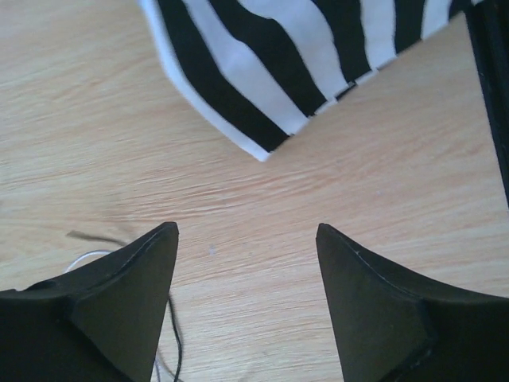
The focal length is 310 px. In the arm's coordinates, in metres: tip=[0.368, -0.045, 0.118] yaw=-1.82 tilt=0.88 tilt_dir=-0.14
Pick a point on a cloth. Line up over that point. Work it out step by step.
Cloth: pixel (260, 65)
Spot straight below the gripper: (267, 214)
Gap right in the picture ≈ 0.006 m (as if seen from straight overhead; perspective puts the point's pixel left of the landing spot)
Gap up in the picture ≈ 0.086 m
Picture right, in the arm's axes = (cos(yaw), sin(yaw)) = (cos(-1.82), sin(-1.82)) = (-0.247, -0.969)
Picture up, in the arm's axes = (-sin(yaw), cos(yaw)) = (0.969, -0.247)
Move = gap right · picture right + gap up · picture up = 0.006 · (-0.247, -0.969) + 0.086 · (0.969, -0.247) = (0.082, -0.027) m
Goal = tip + move = (0.368, -0.045) + (0.082, -0.027) = (0.450, -0.072) m
Length of the move = √(0.082² + (-0.027)²) = 0.086 m
Lined up to begin with (within 0.02 m)? 0.086 ≥ 0.02, so no
